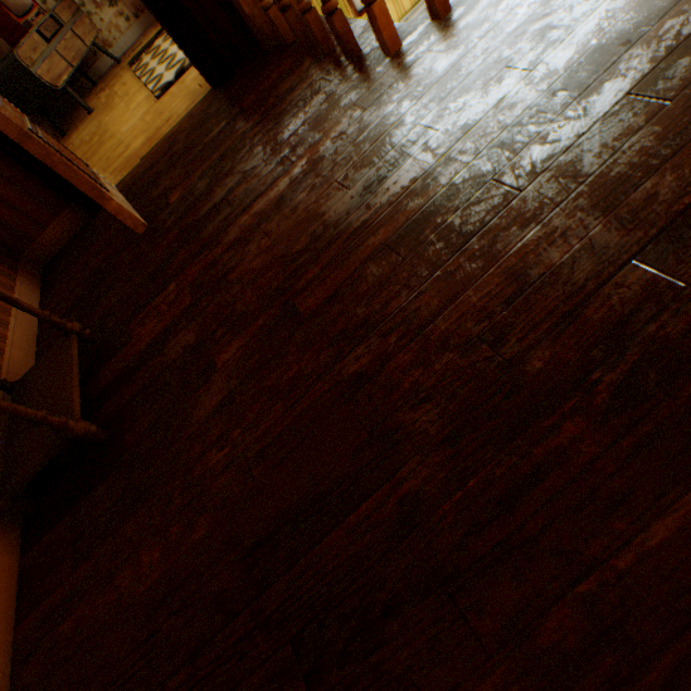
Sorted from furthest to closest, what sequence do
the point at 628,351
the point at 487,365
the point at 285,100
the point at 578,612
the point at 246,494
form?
the point at 285,100
the point at 246,494
the point at 487,365
the point at 628,351
the point at 578,612

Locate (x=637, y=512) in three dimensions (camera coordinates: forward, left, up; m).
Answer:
(0.73, -0.56, -0.32)

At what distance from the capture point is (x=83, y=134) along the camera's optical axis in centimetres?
567

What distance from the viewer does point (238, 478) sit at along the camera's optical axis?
4.28 ft

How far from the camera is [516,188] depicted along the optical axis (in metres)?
1.26

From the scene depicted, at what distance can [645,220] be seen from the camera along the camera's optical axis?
0.99m

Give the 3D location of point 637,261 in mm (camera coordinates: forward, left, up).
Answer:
(955, -715, 206)

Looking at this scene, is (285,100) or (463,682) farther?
(285,100)

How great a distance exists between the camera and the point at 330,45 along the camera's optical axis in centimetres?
254

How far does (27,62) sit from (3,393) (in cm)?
539

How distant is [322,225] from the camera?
172 cm

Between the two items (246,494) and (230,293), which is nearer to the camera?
(246,494)

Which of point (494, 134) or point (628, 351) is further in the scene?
point (494, 134)

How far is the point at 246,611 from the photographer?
1.07 m

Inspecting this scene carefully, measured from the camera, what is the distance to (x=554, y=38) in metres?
1.51

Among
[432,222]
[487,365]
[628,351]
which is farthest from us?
[432,222]

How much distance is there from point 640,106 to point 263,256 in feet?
4.76

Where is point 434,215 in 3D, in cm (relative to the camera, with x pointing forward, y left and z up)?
(140, -31, 45)

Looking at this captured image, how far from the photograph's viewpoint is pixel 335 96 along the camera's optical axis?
2239 millimetres

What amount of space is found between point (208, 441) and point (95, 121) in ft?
20.1

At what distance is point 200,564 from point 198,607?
110 millimetres

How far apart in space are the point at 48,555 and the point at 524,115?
2.45 m

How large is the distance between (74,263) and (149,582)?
277cm
